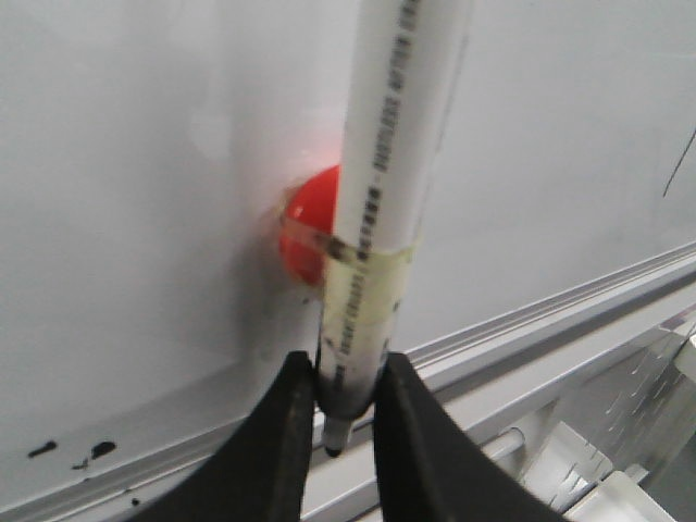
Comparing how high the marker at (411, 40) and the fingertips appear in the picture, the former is higher.
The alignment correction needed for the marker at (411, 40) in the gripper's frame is 8 mm to the right and 71 mm up.
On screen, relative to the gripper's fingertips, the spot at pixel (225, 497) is lower.
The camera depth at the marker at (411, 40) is 64 mm.
